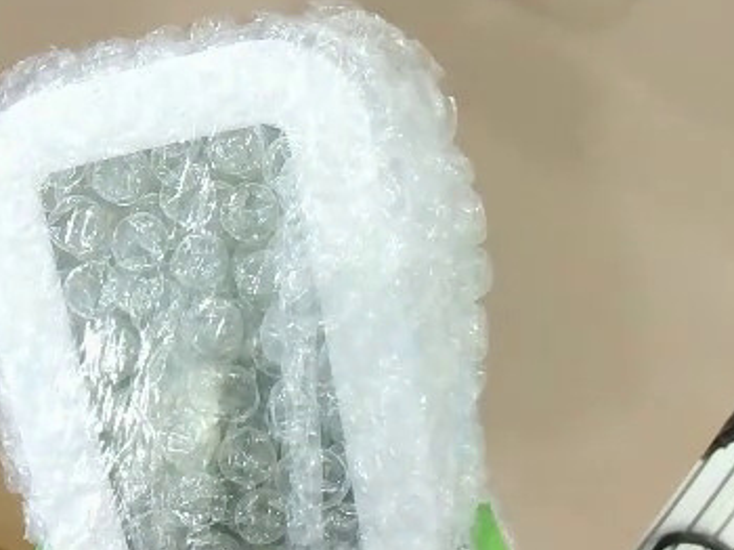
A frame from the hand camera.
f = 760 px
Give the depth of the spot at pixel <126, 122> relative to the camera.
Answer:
111 mm.
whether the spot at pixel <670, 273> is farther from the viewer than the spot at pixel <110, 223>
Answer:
Yes.
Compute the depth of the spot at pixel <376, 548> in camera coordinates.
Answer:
119 mm.
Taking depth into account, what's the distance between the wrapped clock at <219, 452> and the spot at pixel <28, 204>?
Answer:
49 mm.
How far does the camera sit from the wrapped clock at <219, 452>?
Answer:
114 mm.
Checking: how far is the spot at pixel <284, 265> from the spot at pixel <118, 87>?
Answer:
38 mm.
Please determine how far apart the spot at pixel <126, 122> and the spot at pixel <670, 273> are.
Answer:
428 mm.
